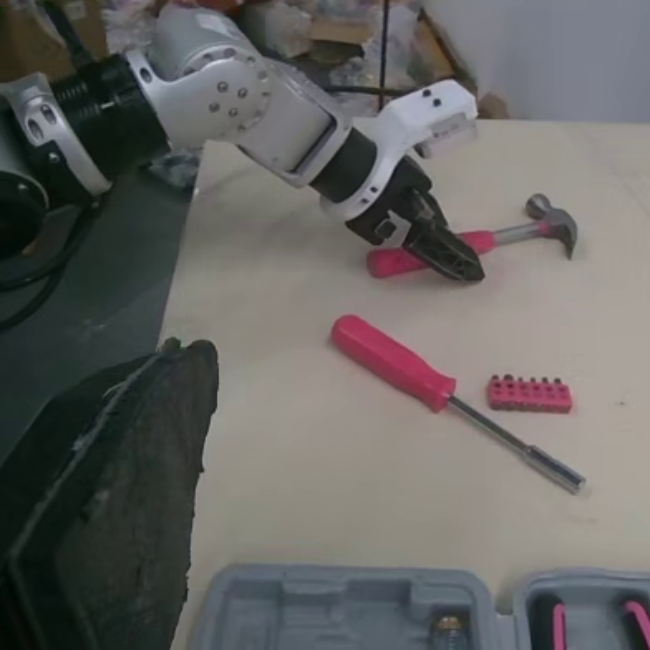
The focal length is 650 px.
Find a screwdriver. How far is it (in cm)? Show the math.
Location: (355, 335)
Opposite edges: (334, 324), (581, 485)
Span in the image = √((581 - 334)² + (485 - 324)²) = 295 px
True span ≈ 16.8 cm
Distance from the camera = focal length × true span / span in the image = 650 × 16.8 / 295 = 37.0 cm
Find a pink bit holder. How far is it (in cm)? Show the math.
Location: (509, 393)
Opposite edges: (488, 392), (570, 395)
Span in the image = √((570 - 488)² + (395 - 392)²) = 82 px
True span ≈ 4.8 cm
Distance from the camera = focal length × true span / span in the image = 650 × 4.8 / 82 = 38.0 cm
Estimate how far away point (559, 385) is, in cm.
38.0
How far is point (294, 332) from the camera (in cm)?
41.1
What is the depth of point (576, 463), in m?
0.348
